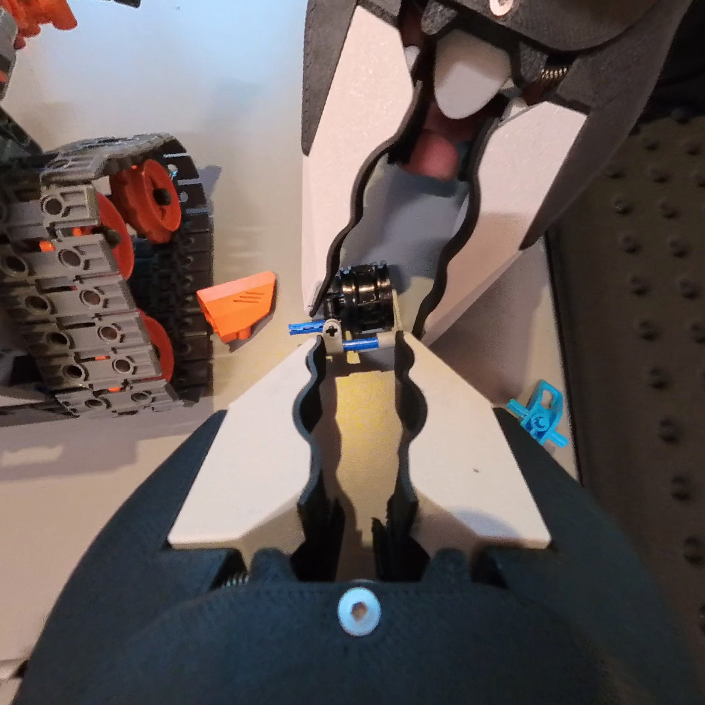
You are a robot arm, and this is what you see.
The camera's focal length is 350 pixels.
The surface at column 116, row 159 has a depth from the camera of 13.6 cm.
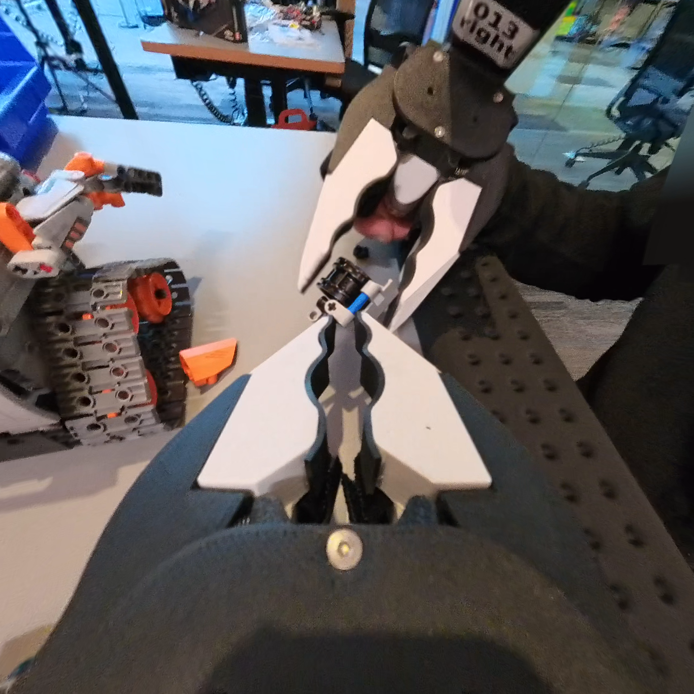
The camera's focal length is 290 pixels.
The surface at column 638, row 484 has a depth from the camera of 16.5 cm.
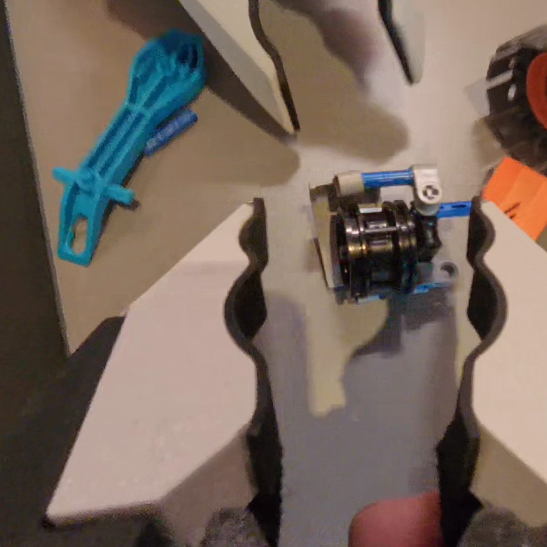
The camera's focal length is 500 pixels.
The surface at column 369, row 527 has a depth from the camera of 15.4 cm.
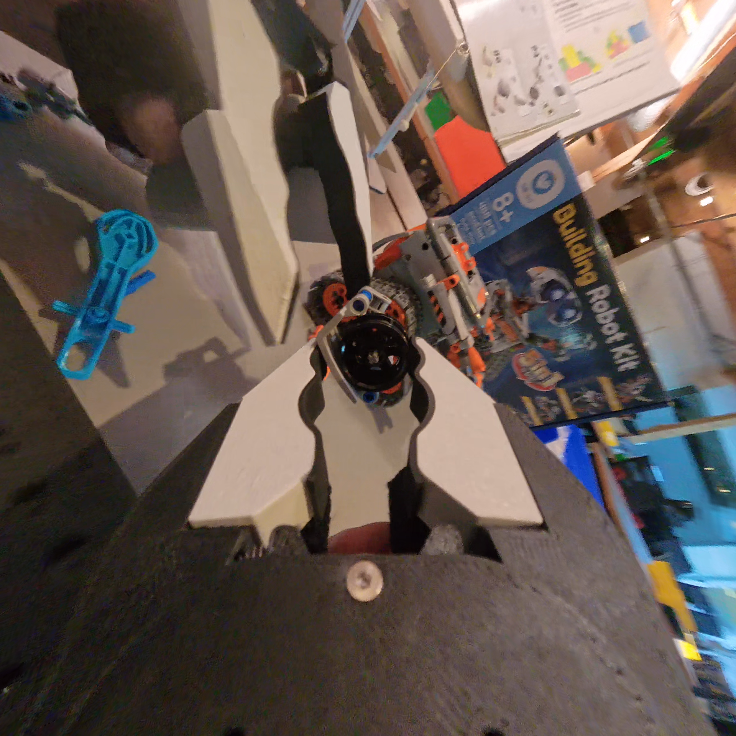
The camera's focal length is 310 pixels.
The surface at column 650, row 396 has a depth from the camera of 35.5 cm.
